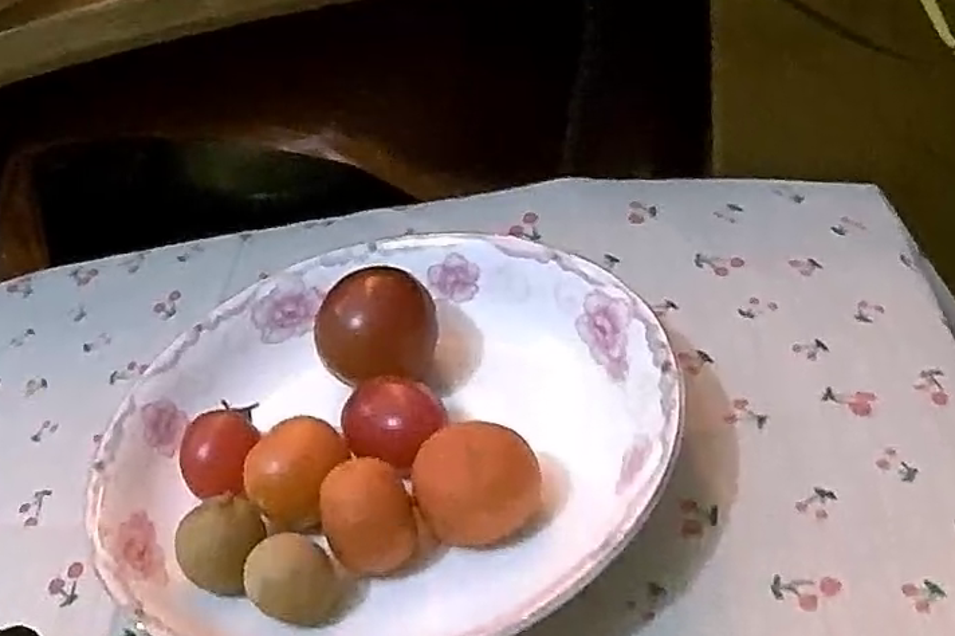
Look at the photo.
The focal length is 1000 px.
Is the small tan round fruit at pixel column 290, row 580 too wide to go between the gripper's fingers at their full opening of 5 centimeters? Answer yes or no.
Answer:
no
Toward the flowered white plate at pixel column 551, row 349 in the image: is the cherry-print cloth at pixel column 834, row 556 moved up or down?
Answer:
up
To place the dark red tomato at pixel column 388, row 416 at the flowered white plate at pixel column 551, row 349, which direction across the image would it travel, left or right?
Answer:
right
